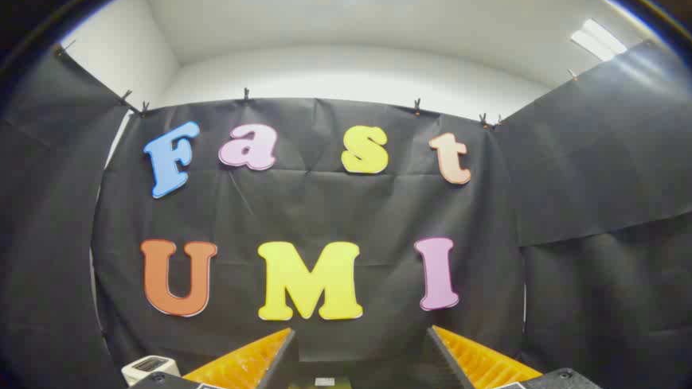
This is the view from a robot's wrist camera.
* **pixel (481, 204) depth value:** 96.8 centimeters
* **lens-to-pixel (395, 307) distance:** 76.3 centimeters
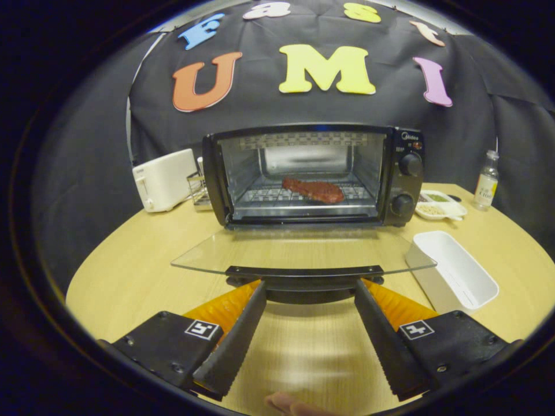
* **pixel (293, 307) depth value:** 17.8 centimeters
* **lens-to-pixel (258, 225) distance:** 30.8 centimeters
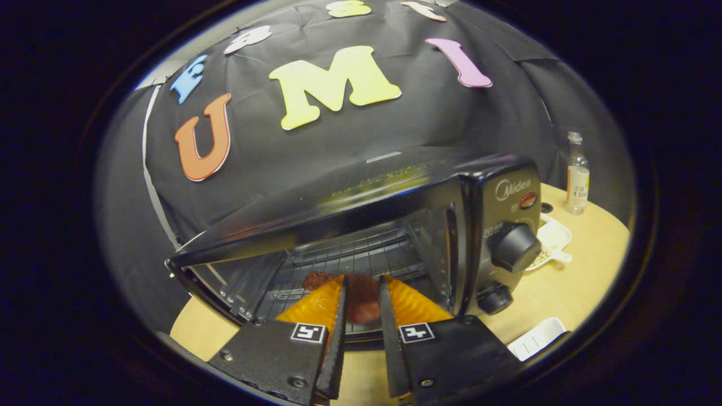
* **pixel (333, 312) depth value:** 8.8 centimeters
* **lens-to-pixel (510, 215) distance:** 7.5 centimeters
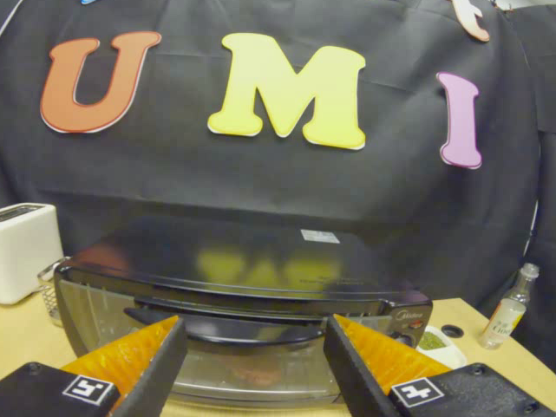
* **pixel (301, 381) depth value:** 23.3 centimeters
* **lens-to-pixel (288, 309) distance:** 19.6 centimeters
